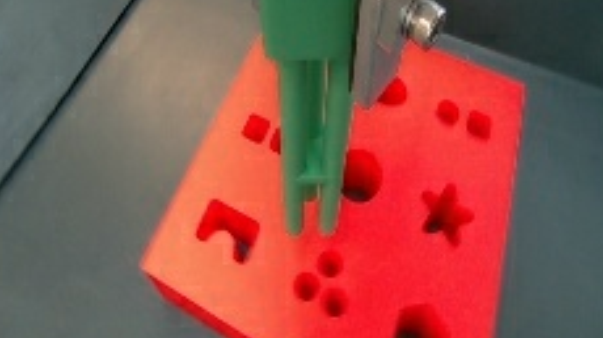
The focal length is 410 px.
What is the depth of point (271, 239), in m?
0.289
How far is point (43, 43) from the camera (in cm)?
40.6
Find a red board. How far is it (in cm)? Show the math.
Location: (389, 318)
Edge pixels: (167, 217), (502, 261)
Span in the image = sqrt((502 - 167)^2 + (261 - 217)^2) = 338 px
Actual span: about 23.7 cm
Depth = focal length * actual span / span in the image = 410 * 23.7 / 338 = 28.7 cm
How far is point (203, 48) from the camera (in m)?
0.436
